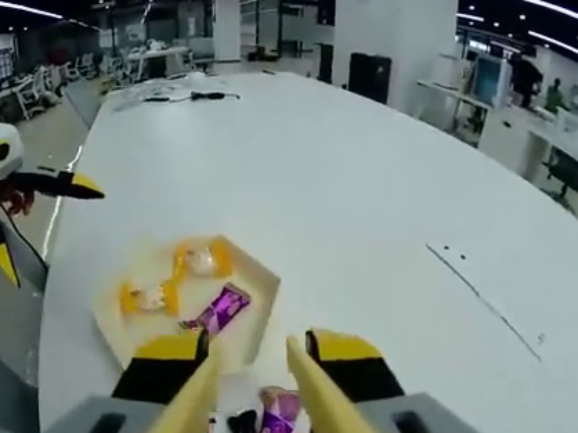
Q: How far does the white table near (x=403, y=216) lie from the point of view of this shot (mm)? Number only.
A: 505
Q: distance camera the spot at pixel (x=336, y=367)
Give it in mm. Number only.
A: 83
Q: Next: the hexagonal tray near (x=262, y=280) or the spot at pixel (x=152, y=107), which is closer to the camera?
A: hexagonal tray near (x=262, y=280)
